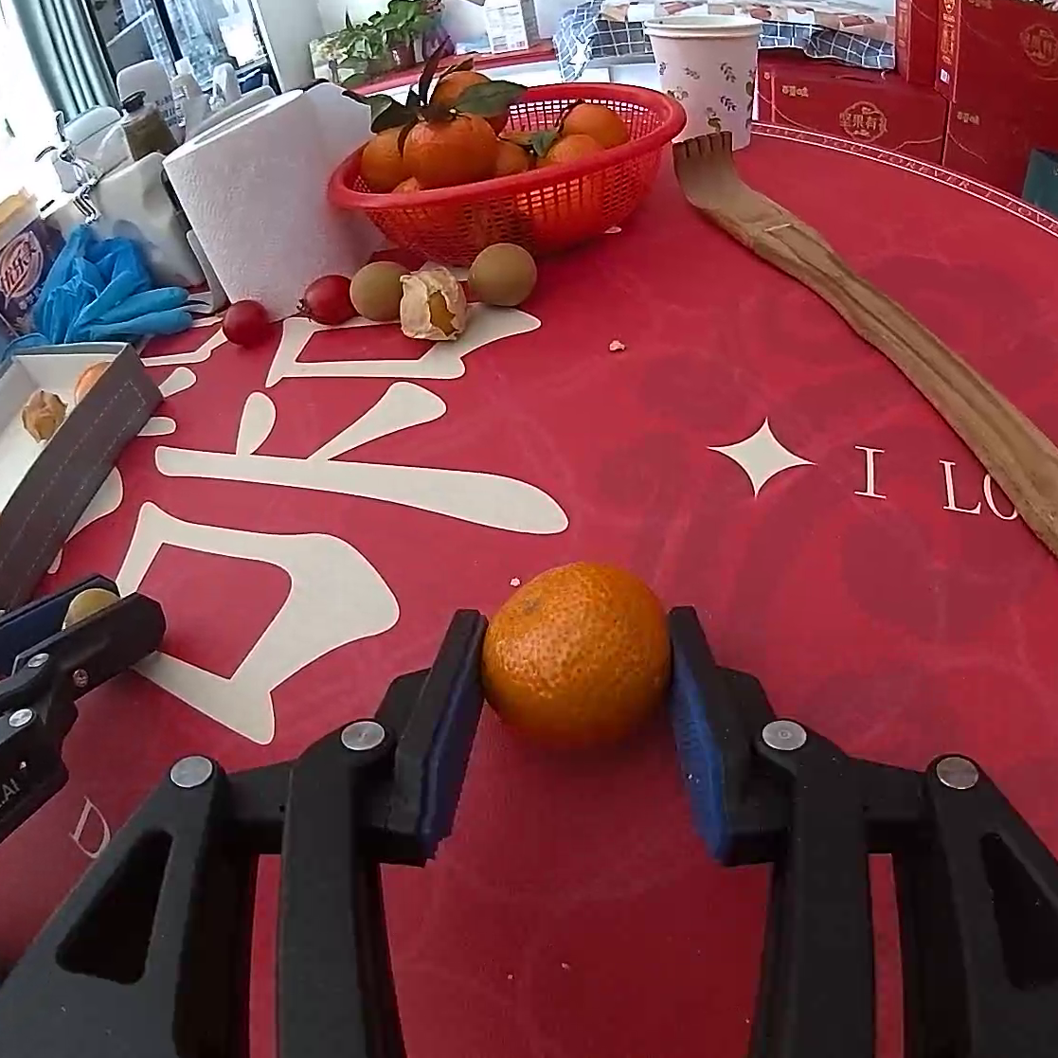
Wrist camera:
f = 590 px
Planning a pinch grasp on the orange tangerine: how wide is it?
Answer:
1.3 inches
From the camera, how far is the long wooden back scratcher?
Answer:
5.5 inches
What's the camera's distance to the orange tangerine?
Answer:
3.7 inches
